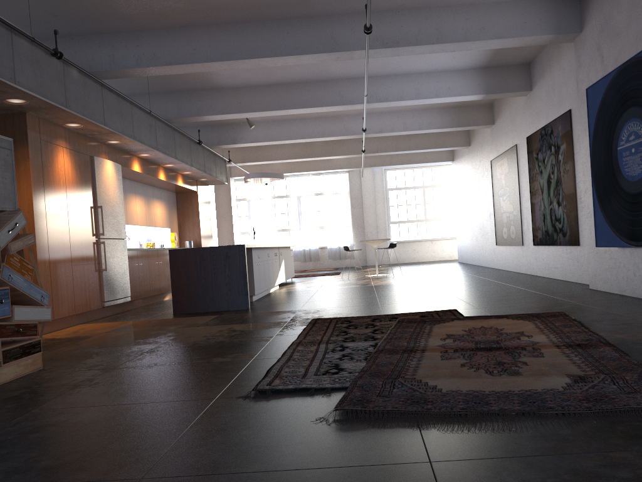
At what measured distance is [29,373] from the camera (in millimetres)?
4374

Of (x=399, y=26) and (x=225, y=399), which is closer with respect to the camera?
(x=225, y=399)

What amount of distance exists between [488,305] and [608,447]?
15.2ft

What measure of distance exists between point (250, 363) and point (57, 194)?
4.67m

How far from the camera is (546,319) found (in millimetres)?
5141

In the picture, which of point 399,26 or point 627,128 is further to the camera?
point 399,26

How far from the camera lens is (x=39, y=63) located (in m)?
6.20

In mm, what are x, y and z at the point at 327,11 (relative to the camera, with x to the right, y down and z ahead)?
(-231, -3222, 7413)

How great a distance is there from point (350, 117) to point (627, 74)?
780 cm

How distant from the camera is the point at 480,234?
51.1ft

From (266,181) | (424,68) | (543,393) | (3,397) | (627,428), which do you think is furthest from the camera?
(266,181)

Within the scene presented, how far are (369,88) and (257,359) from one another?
7.34 meters

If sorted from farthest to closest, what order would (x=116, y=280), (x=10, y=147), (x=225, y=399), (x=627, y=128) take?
(x=116, y=280)
(x=627, y=128)
(x=10, y=147)
(x=225, y=399)

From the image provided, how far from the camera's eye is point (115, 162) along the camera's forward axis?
901 cm

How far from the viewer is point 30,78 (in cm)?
601

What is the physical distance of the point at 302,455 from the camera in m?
2.24

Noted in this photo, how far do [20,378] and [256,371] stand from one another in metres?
1.86

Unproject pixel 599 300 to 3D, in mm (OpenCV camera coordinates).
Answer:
(2921, 548, 6372)

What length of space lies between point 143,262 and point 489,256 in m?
8.75

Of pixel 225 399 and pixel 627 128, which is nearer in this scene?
pixel 225 399

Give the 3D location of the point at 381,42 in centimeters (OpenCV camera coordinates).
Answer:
(50, -285, 753)

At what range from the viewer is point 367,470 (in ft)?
6.71

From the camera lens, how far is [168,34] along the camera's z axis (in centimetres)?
761
